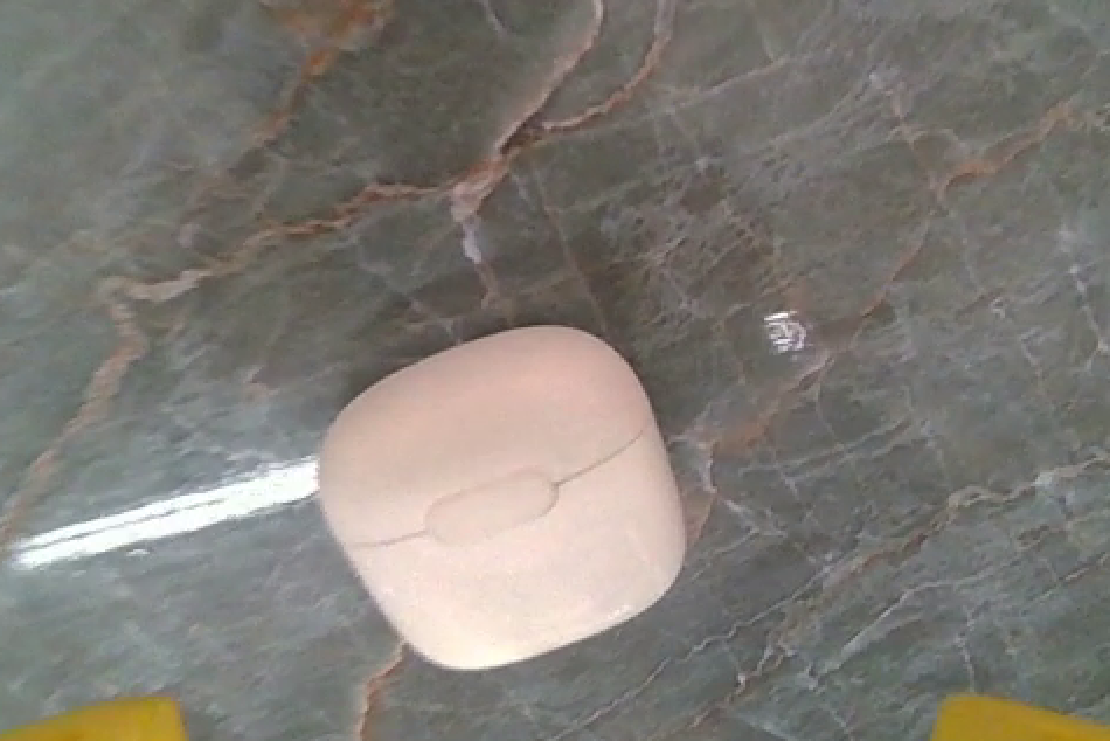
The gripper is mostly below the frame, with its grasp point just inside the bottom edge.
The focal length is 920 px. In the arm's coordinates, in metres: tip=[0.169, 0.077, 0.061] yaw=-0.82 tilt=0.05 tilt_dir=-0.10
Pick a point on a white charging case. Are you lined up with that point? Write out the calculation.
White charging case: at (503, 496)
Going straight down, the gripper lands at: (548, 576)
Error right in the picture ≈ -0.005 m
Error up in the picture ≈ 0.013 m
Picture right, in the arm's axes = (cos(yaw), sin(yaw)) = (cos(-0.82), sin(-0.82)) = (0.682, -0.731)
Picture up, in the arm's axes = (-sin(yaw), cos(yaw)) = (0.731, 0.682)
Move = error right × picture right + error up × picture up = -0.005 × (0.682, -0.731) + 0.013 × (0.731, 0.682) = (0.006, 0.013) m
Target = tip + move = (0.169, 0.077) + (0.006, 0.013) = (0.175, 0.090) m
Length of the move = √(0.006² + 0.013²) = 0.014 m
Lined up (within 0.02 m)? 0.014 < 0.02, so yes
